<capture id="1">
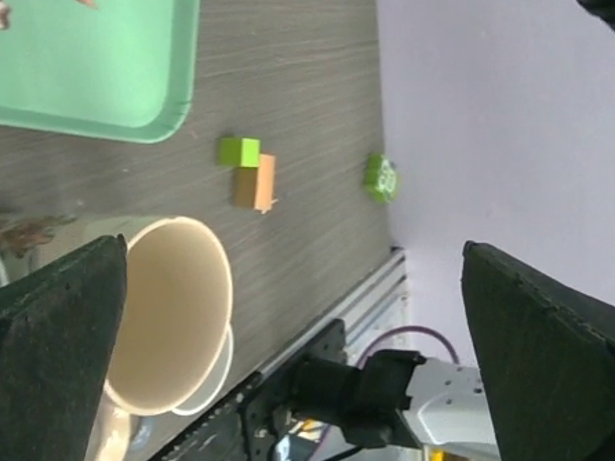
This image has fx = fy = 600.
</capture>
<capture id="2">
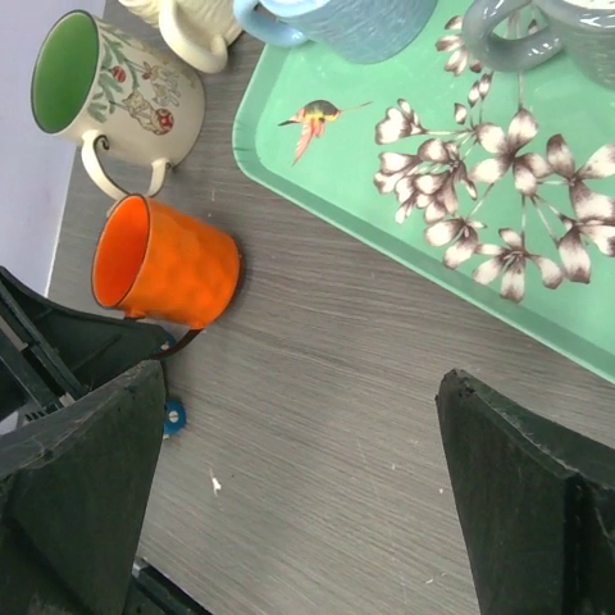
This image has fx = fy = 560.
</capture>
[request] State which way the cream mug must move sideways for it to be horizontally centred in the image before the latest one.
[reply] right
